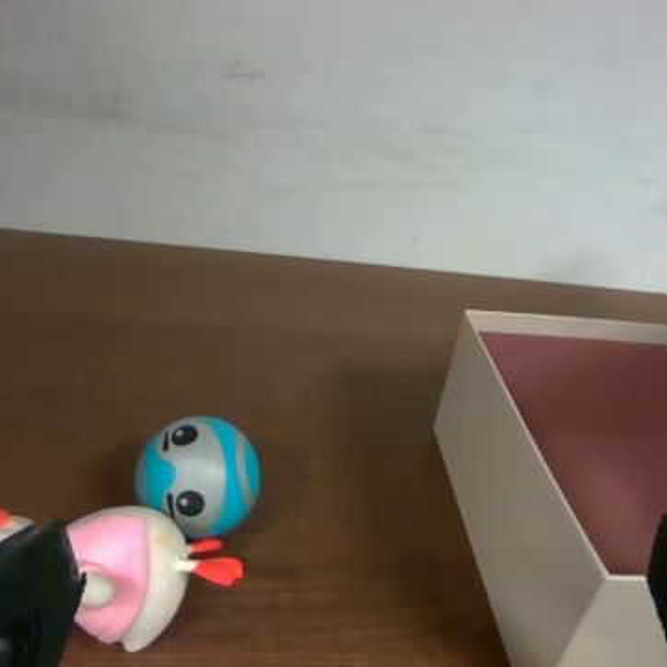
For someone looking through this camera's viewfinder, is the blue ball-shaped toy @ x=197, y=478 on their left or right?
left
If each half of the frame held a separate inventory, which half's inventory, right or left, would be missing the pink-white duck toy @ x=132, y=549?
right
